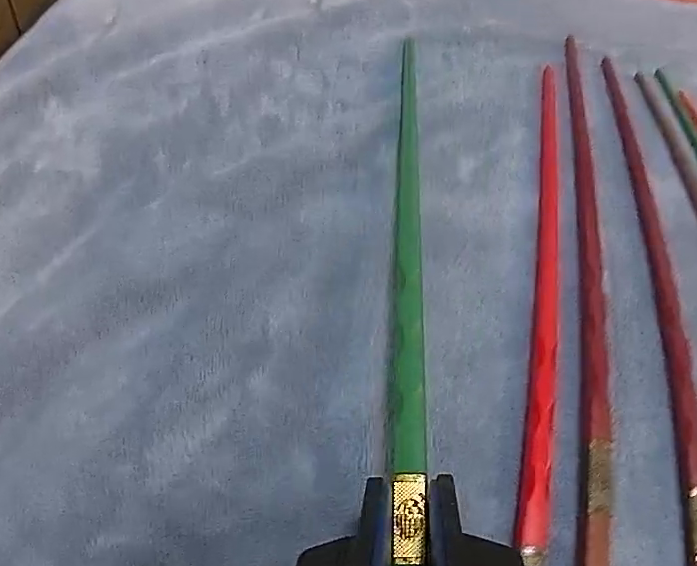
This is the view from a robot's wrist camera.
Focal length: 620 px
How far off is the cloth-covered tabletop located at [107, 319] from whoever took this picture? Around 17.4 cm.
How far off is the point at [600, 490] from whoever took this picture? Around 14.1 cm.
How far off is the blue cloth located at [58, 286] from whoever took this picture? Around 18.1 cm.
